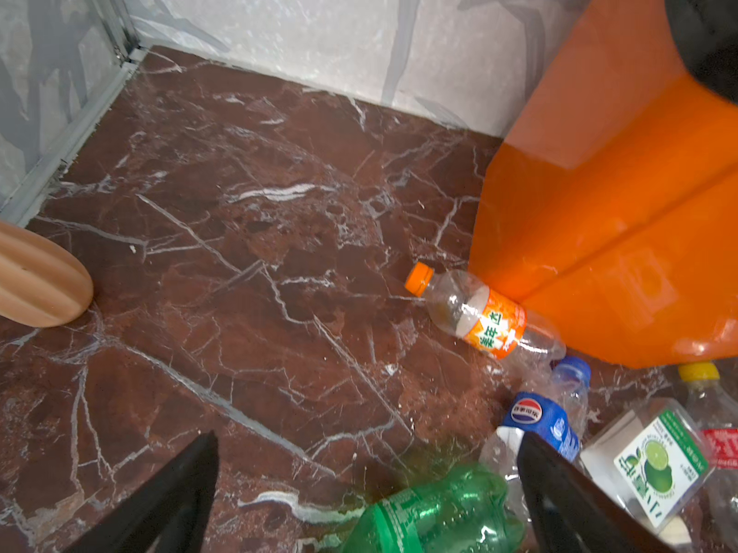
(1) Any idea how far the spot at (542, 40) is from the orange-labelled bottle @ (494, 330)?
A: 21.8 centimeters B: 103.9 centimeters C: 61.7 centimeters D: 36.7 centimeters
Solution: D
(2) How far are the spot at (147, 150) and the spot at (366, 155) from each other?
A: 71.8 centimeters B: 25.9 centimeters C: 43.1 centimeters D: 15.6 centimeters
Solution: B
(3) How far into the scene is the spot at (147, 150), counting from the camera?
A: 164.9 centimeters B: 354.5 centimeters C: 35.6 centimeters D: 76.7 centimeters
Solution: C
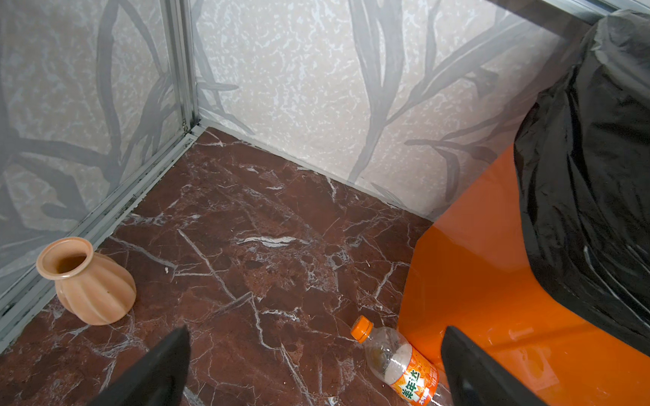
(4) Any idea how far the orange-labelled bottle @ (400, 364) is from the small vase @ (87, 286)?
A: 69.6 centimeters B: 35.8 centimeters
Solution: B
(5) How far are the spot at (162, 233) and the spot at (532, 284) from each other?
A: 29.3 centimeters B: 45.3 centimeters C: 18.9 centimeters D: 70.0 centimeters
Solution: B
(6) How far into the scene is the spot at (539, 305), counting from the camera?
A: 82.0 centimeters B: 21.5 centimeters C: 52.5 centimeters D: 33.6 centimeters
Solution: B
